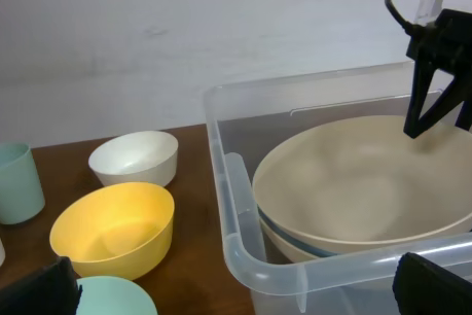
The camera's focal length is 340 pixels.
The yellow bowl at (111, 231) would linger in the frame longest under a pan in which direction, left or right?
left
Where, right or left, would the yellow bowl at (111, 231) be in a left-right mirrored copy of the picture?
right
